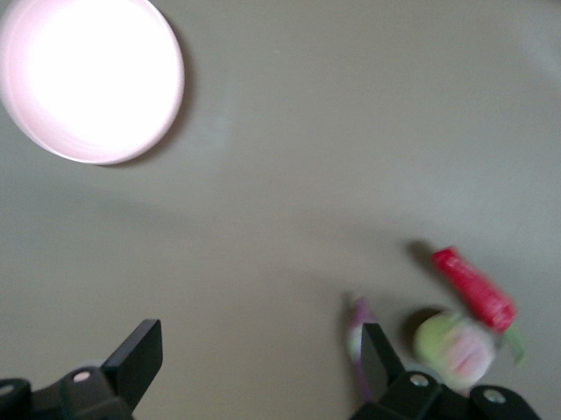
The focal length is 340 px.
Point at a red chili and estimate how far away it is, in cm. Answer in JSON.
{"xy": [493, 306], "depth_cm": 37.5}
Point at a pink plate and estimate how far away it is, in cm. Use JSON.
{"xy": [92, 78], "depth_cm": 38.2}
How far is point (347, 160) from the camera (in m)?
0.401
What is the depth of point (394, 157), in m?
0.401
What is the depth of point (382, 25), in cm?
38.4
